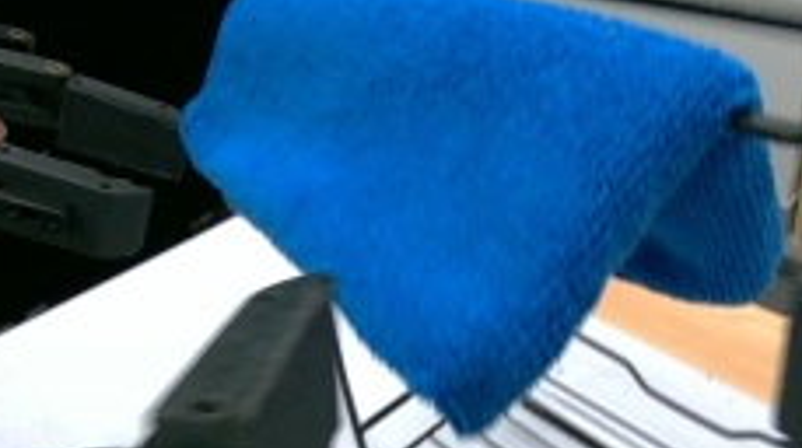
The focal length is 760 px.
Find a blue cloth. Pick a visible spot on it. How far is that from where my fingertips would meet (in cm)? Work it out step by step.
Where the fingertips would meet: at (552, 316), depth ~ 11.2 cm
Blue cloth: at (464, 141), depth ~ 15.3 cm
Ahead = object depth - fingertip depth = 15.3 - 11.2 = 4.1 cm
Right of the fingertips ~ -1.4 cm
Down from the fingertips ~ -3.3 cm
Distance = sqrt(ahead**2 + right**2 + down**2) = sqrt(4.1**2 + (-1.4)**2 + (-3.3)**2) = 5.4 cm
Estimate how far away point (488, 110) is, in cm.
15.1
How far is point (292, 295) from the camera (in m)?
0.093
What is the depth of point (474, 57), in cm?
15.6
